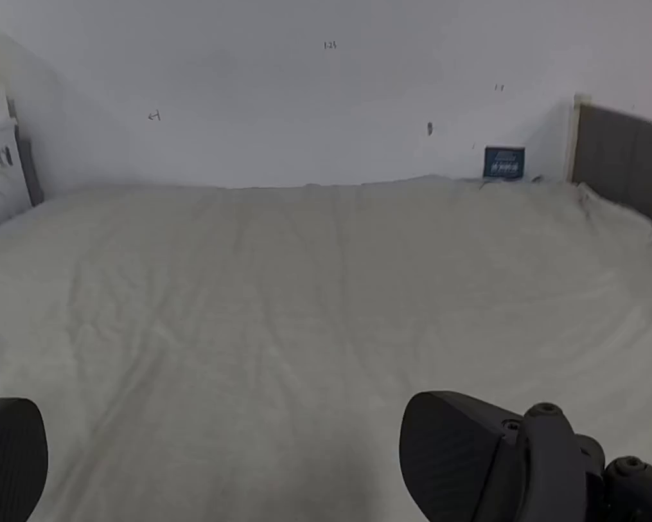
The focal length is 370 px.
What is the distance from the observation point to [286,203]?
102.7 centimetres

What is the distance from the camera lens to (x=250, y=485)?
1.072ft

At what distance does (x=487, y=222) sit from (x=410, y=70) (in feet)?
1.933

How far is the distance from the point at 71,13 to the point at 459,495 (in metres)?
1.601

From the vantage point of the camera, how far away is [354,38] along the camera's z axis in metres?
1.064

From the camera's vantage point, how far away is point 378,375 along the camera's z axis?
0.472 metres

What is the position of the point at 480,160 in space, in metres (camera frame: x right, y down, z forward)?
(0.585, -0.348, 1.269)

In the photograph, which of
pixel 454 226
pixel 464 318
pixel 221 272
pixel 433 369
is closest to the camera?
pixel 433 369

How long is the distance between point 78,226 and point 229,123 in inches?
24.48

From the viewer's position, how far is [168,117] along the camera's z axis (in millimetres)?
1148

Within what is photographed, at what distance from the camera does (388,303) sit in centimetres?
60.7

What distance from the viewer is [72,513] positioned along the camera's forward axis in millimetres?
251

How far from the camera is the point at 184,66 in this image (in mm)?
1066

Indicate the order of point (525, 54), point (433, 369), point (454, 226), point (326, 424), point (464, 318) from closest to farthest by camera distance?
1. point (326, 424)
2. point (433, 369)
3. point (464, 318)
4. point (454, 226)
5. point (525, 54)

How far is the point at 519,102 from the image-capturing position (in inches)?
46.25

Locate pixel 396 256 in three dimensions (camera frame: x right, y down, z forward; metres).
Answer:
(0.146, -0.008, 0.753)

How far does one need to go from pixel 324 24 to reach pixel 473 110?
0.594 m

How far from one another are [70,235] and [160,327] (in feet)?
1.694

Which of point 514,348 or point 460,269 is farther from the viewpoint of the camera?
point 460,269

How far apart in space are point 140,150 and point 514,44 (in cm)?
145.2

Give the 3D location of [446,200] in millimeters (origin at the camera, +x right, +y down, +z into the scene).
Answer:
(359, -167, 1042)

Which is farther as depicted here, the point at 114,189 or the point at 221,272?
the point at 114,189
